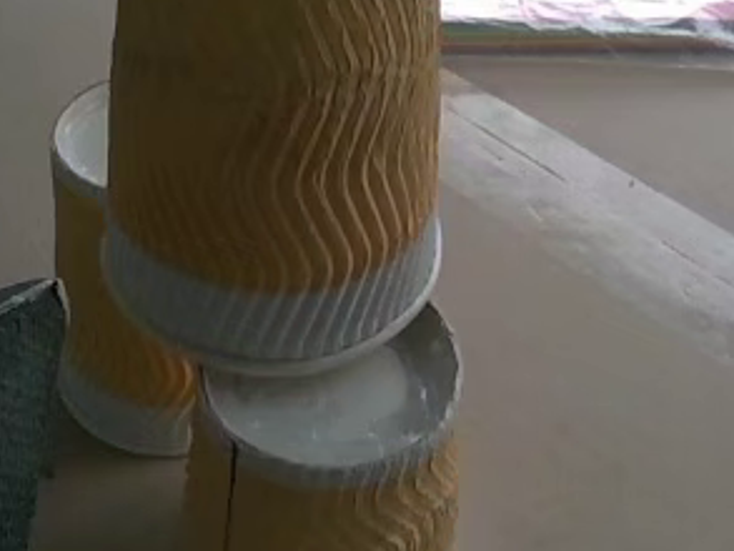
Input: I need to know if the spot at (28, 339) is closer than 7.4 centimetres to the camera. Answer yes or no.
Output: No.
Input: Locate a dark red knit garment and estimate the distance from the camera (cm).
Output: I can't tell, because I don't see any dark red knit garment.
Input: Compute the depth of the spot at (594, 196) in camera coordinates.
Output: 36.0 centimetres.
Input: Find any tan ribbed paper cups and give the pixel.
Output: (276, 108)
